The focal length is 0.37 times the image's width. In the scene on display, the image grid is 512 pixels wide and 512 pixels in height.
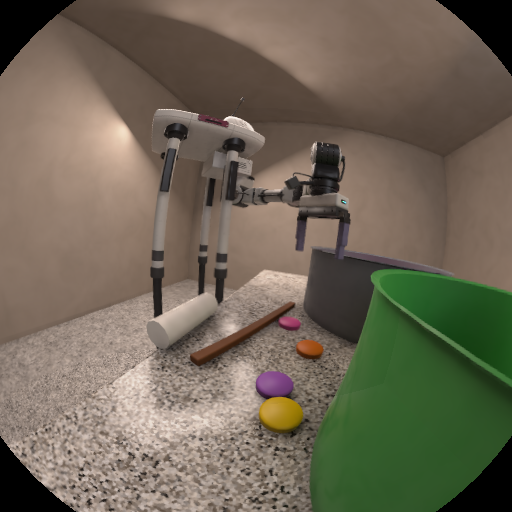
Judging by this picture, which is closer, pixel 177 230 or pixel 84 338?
pixel 84 338

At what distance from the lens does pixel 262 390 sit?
0.808 feet

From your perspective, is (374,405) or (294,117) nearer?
(374,405)

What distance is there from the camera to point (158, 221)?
0.622 metres

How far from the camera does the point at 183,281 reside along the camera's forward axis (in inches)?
121.96

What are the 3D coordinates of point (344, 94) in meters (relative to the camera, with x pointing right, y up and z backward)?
(1.109, 2.024, -1.559)

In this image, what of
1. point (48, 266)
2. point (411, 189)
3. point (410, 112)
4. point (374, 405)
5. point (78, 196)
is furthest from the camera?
point (411, 189)

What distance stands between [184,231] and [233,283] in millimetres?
1197

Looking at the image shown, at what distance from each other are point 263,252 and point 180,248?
1.368 meters

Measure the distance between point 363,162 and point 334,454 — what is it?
319.5 cm

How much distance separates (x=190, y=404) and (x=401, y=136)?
3697 millimetres

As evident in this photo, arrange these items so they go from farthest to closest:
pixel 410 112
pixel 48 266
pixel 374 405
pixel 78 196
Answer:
pixel 410 112, pixel 78 196, pixel 48 266, pixel 374 405

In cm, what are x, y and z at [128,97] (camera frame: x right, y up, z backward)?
(-143.1, 177.9, -122.4)

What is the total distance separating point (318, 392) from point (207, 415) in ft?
0.618

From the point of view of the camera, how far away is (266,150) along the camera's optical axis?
106.45 inches

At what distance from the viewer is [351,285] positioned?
43.3 centimetres

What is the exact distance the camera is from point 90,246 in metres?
1.366

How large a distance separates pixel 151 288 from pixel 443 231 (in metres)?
4.744

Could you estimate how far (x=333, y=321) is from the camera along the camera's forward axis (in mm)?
470

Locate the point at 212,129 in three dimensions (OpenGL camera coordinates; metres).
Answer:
(-0.173, 0.503, -0.620)

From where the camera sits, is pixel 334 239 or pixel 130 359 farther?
pixel 334 239

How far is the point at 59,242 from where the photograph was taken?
1009mm

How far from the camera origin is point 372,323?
13.4 centimetres
